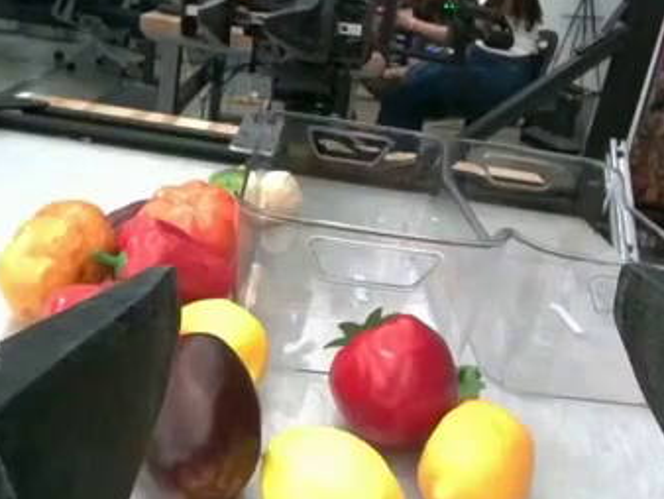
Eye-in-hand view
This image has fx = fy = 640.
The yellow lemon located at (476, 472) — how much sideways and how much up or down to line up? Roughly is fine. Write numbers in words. right: two inches, down: six inches
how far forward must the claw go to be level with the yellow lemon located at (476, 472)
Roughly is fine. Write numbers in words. five inches
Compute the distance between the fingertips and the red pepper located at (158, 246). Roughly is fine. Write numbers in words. twelve inches
